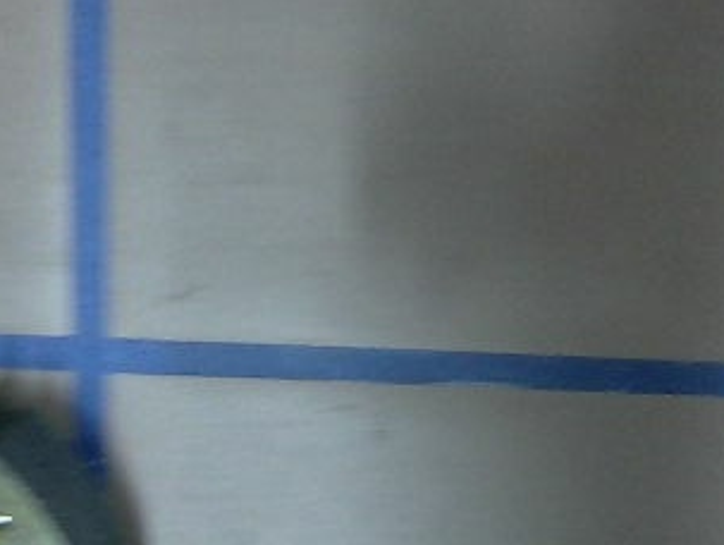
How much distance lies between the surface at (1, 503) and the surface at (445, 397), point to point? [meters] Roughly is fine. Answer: 0.12 meters
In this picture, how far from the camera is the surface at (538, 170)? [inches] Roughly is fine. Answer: 11 inches
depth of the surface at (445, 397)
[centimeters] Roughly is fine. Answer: 31 centimeters
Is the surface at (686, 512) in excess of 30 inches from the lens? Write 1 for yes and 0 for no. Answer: 0
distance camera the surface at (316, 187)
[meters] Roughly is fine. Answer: 0.29 meters
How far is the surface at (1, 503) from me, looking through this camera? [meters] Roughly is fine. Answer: 0.30 meters
